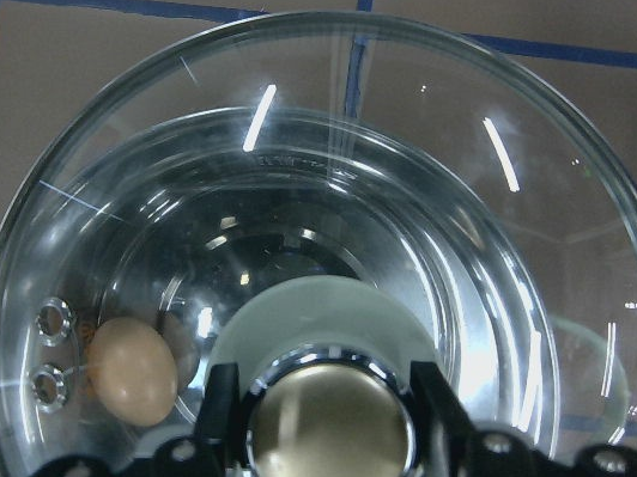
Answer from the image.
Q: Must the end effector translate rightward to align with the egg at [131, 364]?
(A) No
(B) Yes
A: (A) No
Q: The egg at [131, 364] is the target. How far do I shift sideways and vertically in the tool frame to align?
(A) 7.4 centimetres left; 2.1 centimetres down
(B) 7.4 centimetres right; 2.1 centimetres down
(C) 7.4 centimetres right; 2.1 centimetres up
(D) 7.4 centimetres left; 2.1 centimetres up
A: (A) 7.4 centimetres left; 2.1 centimetres down
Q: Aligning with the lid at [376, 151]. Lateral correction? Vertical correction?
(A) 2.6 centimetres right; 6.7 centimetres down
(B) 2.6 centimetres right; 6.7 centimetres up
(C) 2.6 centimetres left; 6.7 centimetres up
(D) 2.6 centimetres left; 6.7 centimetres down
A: (B) 2.6 centimetres right; 6.7 centimetres up
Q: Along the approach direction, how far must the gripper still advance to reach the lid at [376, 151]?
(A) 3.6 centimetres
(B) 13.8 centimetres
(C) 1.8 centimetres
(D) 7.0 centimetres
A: (D) 7.0 centimetres
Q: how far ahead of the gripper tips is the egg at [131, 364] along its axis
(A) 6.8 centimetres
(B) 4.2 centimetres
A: (A) 6.8 centimetres
